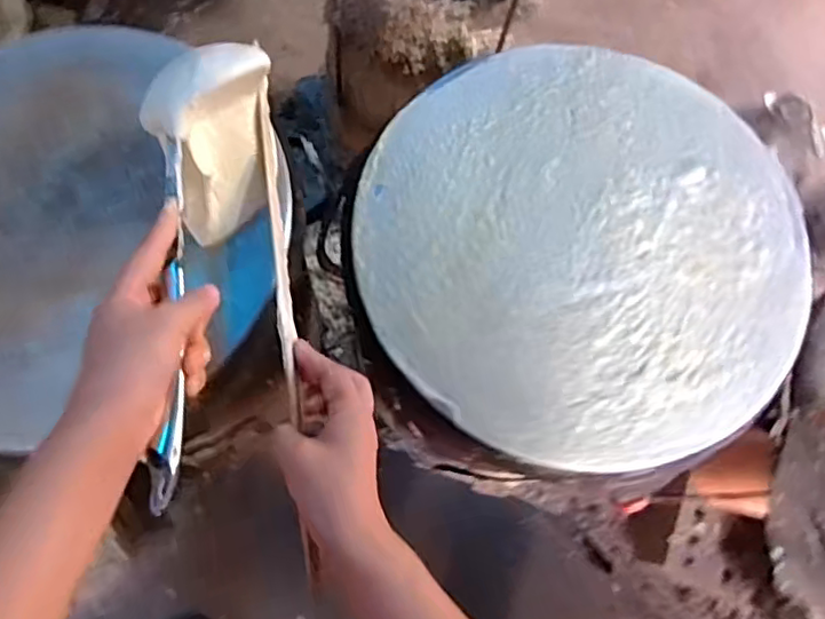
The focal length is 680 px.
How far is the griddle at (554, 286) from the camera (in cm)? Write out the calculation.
Endpoints: (351, 260), (811, 260)
Actual span ≈ 39.1 cm
Span in the image = 811 - 351 = 460 px
Distance = focal length · actual span / span in the image = 680 · 39.1 / 460 = 57.8 cm
